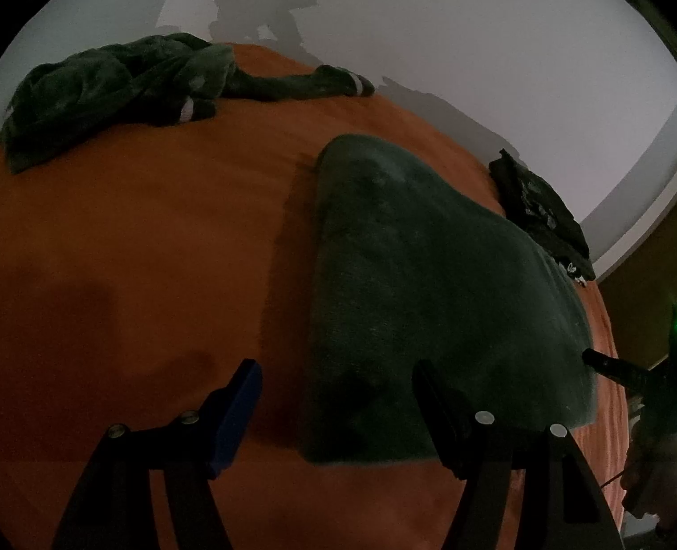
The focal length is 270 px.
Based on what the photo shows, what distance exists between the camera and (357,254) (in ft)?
0.579

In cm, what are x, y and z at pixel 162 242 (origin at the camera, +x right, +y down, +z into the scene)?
(-13.5, -2.7, 17.9)

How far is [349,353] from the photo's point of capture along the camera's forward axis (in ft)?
0.467

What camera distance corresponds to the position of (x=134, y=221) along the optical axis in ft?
0.574

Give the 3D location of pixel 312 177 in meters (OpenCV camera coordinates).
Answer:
(-0.029, -0.108, 0.289)

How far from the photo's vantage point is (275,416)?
5.91 inches

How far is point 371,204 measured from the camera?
0.655ft

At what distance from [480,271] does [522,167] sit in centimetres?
58.0

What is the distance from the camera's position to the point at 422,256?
195mm

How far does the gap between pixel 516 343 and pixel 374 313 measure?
125mm

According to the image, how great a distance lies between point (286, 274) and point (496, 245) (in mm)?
190

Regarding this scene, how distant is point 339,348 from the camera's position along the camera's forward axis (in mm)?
143

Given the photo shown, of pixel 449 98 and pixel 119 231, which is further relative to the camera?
pixel 449 98

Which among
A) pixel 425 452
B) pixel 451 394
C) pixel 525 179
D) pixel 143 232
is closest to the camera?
pixel 451 394

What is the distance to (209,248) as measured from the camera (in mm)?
194

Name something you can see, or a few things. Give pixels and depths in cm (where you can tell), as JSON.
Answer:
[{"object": "orange bed cover", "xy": [139, 256], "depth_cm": 16.5}, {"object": "pale wall", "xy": [473, 55]}, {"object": "crumpled green garment", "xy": [108, 91]}, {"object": "folded dark green fleece garment", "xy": [428, 278], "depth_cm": 18.7}]

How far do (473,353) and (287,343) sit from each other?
0.129 m

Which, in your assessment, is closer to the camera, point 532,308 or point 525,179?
point 532,308
